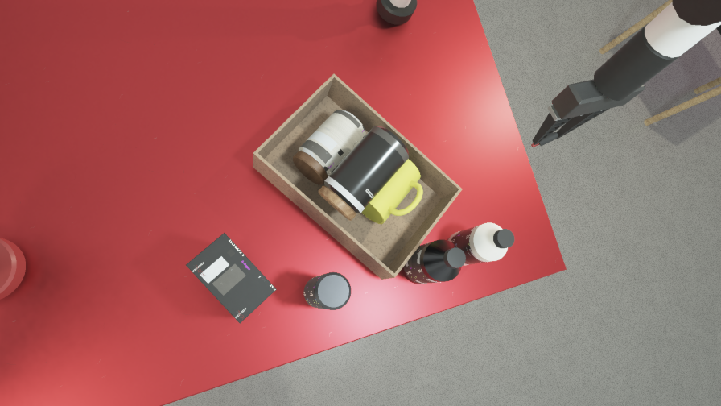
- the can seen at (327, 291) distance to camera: 61.0 cm
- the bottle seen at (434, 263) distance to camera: 66.8 cm
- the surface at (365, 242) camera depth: 77.4 cm
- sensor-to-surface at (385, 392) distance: 143.6 cm
